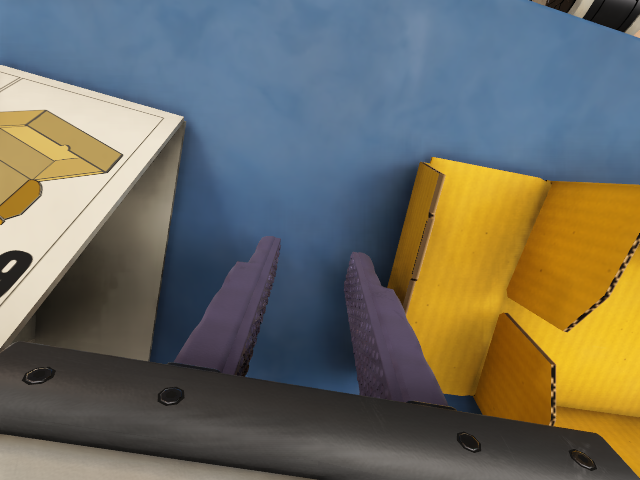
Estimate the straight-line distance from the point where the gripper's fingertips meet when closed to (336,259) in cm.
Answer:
4.1

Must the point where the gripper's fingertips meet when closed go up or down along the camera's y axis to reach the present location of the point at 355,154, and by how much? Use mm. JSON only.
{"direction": "up", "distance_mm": 68}

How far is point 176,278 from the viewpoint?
24.9 centimetres

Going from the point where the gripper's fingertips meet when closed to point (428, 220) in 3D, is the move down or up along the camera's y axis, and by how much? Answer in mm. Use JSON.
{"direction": "up", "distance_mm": 22}

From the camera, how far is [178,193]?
23.1 centimetres

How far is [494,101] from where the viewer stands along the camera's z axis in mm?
215

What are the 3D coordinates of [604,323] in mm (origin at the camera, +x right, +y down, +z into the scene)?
(204, 60, 253)

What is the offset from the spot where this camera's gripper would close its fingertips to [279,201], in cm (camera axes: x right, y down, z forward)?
(-2.3, -3.9, 2.5)

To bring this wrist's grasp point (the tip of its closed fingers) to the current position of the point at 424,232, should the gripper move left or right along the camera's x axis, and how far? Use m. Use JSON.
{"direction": "right", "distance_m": 0.049}

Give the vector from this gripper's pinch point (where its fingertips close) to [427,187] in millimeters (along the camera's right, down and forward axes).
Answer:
(55, -39, -40)

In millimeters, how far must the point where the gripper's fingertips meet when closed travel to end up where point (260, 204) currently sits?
57

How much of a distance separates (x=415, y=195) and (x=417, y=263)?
5.9 centimetres

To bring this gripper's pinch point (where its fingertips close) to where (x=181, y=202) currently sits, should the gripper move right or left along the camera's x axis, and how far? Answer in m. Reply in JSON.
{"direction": "left", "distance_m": 0.087}

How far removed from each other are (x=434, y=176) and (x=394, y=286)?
73mm

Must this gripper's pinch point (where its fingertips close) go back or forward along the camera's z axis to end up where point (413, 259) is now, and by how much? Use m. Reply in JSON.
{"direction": "back", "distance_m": 0.045}

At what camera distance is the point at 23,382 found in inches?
2.47

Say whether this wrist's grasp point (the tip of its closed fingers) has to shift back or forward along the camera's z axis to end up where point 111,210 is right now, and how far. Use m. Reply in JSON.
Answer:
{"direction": "back", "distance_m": 0.052}

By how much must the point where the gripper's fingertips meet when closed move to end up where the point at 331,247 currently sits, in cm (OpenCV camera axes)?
(1.2, -0.9, 3.5)

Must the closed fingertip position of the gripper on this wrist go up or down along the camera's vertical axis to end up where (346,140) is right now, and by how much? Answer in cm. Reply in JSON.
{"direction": "up", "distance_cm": 7.6}
